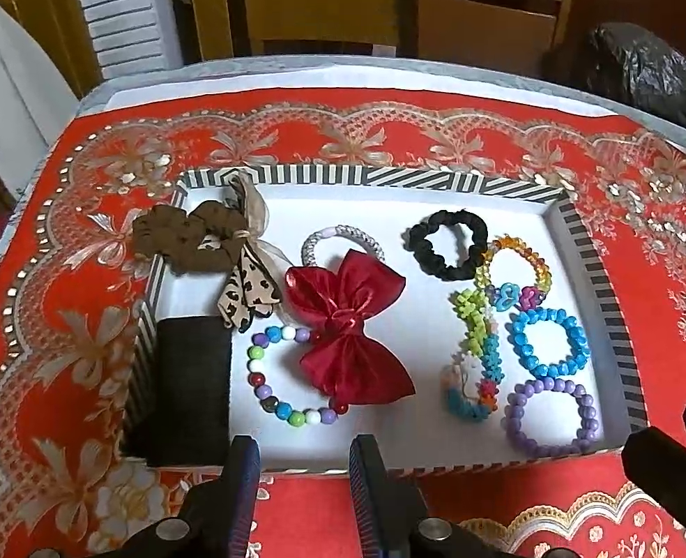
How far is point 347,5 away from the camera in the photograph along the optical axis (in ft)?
2.692

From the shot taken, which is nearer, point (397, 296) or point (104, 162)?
point (397, 296)

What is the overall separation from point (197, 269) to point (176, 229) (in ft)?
0.103

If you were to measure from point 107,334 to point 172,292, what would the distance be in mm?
58

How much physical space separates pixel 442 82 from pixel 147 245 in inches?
17.02

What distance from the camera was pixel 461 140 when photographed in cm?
43.4

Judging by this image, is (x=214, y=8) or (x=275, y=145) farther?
(x=214, y=8)

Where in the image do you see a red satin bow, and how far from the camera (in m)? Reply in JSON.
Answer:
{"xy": [349, 334], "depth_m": 0.257}

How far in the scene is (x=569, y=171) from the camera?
0.428 meters

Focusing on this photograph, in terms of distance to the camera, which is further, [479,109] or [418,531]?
[479,109]

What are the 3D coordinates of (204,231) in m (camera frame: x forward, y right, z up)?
(0.289, -0.096, 0.035)

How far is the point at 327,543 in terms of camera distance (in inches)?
8.17

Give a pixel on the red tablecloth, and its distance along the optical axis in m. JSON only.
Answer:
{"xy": [654, 303], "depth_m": 0.332}

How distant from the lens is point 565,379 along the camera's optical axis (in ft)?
0.902

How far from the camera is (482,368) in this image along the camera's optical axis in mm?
277

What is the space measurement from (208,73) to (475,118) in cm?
34.0

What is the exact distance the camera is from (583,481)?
9.24 inches

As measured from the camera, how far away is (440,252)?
333 mm

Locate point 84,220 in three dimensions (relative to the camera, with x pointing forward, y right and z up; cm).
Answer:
(34.0, -23.4, 6.1)
